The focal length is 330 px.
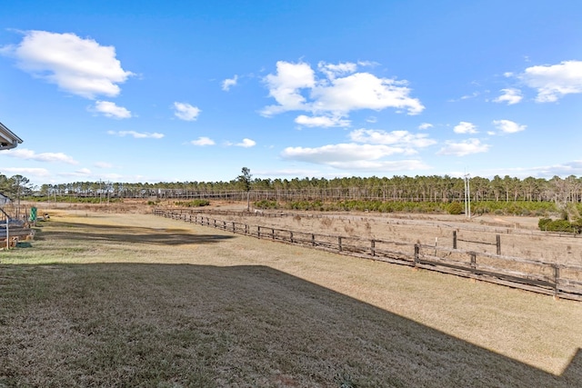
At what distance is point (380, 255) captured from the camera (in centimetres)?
1482

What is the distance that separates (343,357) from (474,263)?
855 cm

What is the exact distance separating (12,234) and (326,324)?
12747mm

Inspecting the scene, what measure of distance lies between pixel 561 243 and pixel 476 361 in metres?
25.4

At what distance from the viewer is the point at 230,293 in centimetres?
790

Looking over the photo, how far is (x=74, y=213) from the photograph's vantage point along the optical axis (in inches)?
1973

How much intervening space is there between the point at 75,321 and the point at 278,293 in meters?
4.73

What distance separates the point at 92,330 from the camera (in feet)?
15.5

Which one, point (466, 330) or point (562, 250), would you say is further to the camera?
point (562, 250)

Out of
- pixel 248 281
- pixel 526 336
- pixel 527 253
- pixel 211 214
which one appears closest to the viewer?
pixel 526 336

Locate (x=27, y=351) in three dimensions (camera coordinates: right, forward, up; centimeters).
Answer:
(-316, 391, -189)

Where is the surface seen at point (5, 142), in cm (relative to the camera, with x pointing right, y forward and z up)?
(-883, 1006, 160)

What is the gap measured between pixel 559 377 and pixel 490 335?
144cm

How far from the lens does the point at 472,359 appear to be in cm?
581

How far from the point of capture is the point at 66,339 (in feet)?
14.1

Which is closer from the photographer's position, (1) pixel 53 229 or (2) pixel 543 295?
(2) pixel 543 295

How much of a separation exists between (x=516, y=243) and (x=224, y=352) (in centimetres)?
2722

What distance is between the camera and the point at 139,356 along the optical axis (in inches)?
163

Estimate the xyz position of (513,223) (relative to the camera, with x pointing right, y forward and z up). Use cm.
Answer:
(3094, 4534, -405)

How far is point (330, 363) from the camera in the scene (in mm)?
4836

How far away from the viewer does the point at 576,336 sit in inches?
285

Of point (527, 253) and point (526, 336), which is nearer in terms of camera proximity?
point (526, 336)

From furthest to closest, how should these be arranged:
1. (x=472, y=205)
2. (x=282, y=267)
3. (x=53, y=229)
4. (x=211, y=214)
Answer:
(x=472, y=205), (x=211, y=214), (x=53, y=229), (x=282, y=267)
